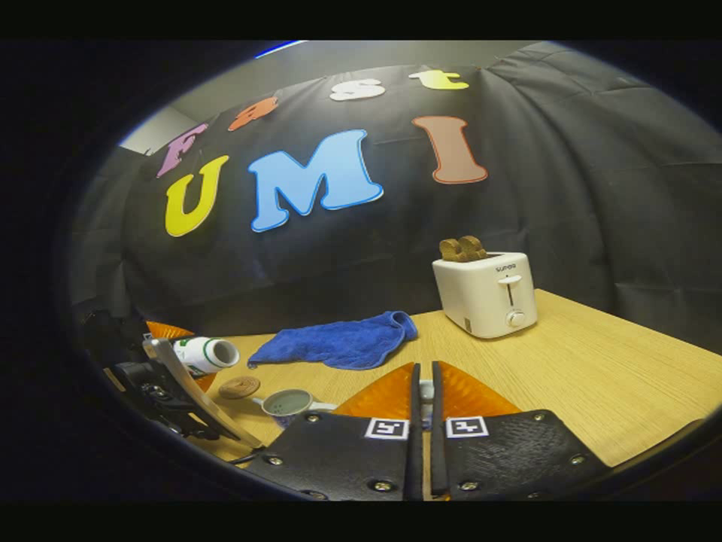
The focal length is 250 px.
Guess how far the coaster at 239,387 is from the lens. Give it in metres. From where the picture was taken, the coaster at 239,387 is about 0.380 m away.
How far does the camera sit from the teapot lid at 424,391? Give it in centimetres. From the lens, the teapot lid at 424,391 is about 9.9 cm away.
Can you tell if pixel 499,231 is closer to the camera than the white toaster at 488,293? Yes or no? no
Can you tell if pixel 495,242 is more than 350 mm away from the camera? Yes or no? yes
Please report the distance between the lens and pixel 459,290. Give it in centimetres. Pixel 459,290 is at a depth of 37.8 cm.
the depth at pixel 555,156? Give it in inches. Pixel 555,156 is at a depth of 15.4 in.
